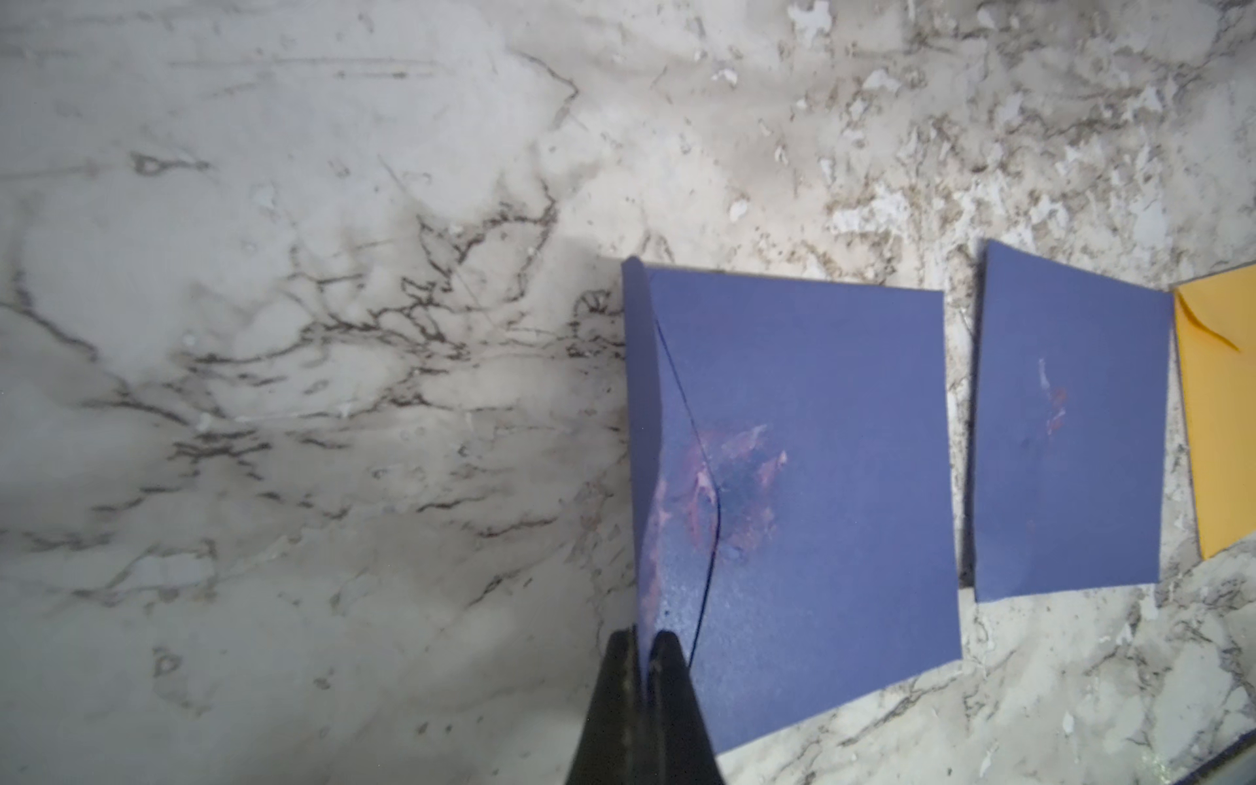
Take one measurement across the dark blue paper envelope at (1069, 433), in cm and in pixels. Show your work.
True span ≈ 10.8 cm
Edge pixels: (1061, 590), (1078, 270)
Apparent span = √((1078 − 1061)² + (590 − 270)²) = 320 px
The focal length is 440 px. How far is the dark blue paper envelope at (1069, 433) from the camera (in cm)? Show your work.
Depth = focal length × true span / apparent span = 440 × 10.8 / 320 = 14.8 cm
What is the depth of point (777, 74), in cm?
12.4
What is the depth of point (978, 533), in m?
0.14
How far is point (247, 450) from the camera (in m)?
0.09
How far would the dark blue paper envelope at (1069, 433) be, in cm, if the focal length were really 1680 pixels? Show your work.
Depth = focal length × true span / apparent span = 1680 × 10.8 / 320 = 56.7 cm
